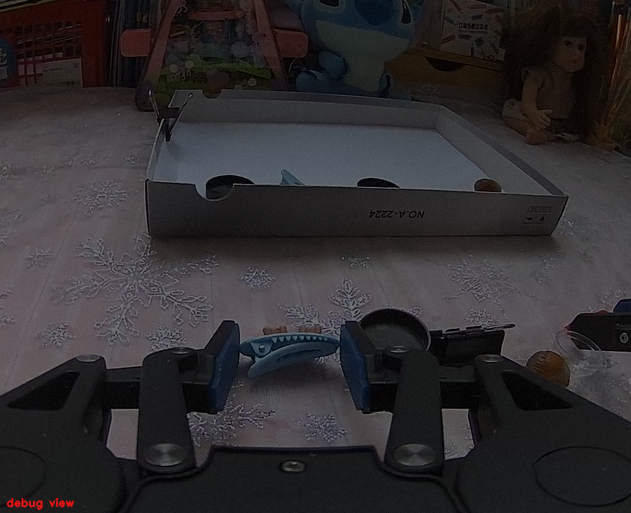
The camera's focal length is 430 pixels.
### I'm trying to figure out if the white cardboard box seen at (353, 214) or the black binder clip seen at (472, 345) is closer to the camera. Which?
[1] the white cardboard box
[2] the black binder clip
2

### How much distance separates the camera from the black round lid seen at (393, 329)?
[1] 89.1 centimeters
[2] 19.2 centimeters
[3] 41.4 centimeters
2

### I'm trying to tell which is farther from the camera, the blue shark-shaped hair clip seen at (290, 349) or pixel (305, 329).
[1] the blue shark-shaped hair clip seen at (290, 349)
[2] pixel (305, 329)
2

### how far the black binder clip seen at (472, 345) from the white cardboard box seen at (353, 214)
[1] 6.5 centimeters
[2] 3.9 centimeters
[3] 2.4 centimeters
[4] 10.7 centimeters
4

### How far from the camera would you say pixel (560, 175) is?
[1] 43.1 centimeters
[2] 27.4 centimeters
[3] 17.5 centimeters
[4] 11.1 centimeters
1

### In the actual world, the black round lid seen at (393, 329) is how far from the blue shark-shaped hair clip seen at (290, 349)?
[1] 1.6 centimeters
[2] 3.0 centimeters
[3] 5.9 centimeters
3

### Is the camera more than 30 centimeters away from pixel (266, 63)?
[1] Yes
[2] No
1

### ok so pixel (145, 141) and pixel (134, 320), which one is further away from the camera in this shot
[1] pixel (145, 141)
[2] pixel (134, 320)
1

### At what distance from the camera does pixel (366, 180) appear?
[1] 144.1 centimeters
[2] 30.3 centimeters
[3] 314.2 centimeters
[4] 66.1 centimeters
2

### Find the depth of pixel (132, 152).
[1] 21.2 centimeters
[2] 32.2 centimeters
2

